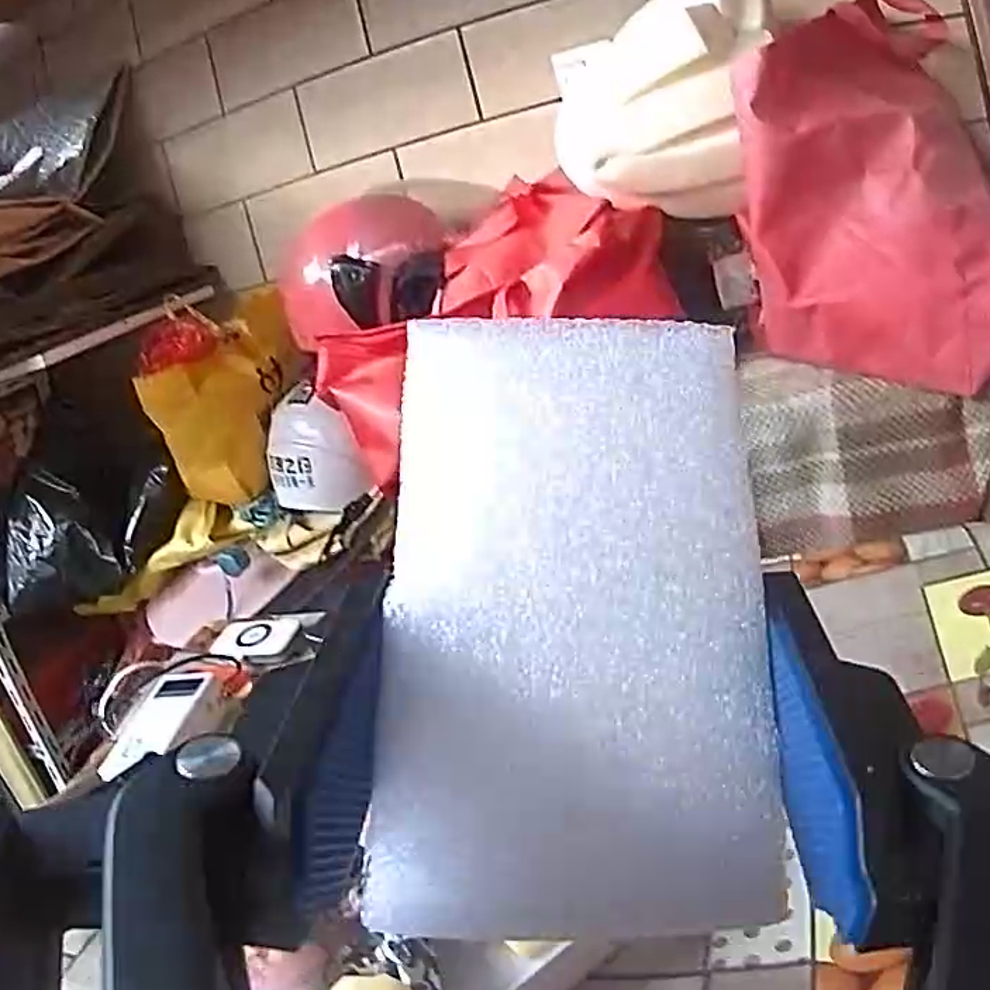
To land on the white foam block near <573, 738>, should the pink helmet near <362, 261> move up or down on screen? down
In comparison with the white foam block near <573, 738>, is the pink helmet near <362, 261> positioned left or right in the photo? left
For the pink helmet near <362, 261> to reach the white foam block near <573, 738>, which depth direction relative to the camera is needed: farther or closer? closer
